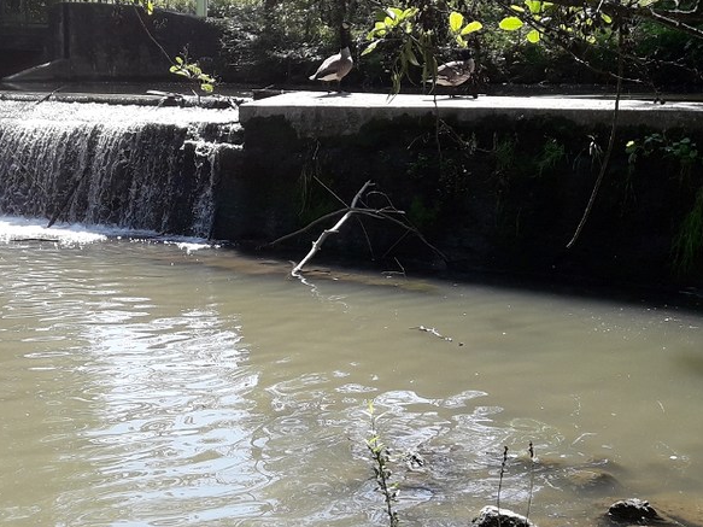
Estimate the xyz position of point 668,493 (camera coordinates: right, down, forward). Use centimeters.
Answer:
(123, 90, 420)

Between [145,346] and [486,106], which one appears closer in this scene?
[145,346]

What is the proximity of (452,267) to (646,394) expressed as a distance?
10.4ft

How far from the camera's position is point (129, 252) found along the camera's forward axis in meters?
8.95

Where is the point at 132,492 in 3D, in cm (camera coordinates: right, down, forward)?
(-84, 88, 385)

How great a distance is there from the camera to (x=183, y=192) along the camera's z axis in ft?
32.7

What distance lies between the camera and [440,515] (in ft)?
12.6

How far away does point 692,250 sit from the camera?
7673mm

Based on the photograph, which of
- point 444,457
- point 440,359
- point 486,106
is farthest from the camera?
point 486,106

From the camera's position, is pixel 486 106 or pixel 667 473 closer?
pixel 667 473

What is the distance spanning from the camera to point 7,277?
770cm

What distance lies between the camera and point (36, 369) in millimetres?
5310

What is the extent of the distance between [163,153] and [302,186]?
1.83 metres

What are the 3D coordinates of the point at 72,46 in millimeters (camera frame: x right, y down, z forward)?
(-5333, -4178, 19281)

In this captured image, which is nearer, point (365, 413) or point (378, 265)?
point (365, 413)

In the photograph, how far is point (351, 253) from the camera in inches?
348

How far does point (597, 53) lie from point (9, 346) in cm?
435

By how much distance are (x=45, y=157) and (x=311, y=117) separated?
134 inches

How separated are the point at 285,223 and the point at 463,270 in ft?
5.78

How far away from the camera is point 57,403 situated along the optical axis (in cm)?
479

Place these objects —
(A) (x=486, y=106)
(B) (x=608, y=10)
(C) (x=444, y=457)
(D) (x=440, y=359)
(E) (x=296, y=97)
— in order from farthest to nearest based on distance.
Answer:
(E) (x=296, y=97) > (A) (x=486, y=106) > (D) (x=440, y=359) > (C) (x=444, y=457) > (B) (x=608, y=10)

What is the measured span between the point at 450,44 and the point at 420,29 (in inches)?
15.3

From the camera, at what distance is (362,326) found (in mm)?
6527
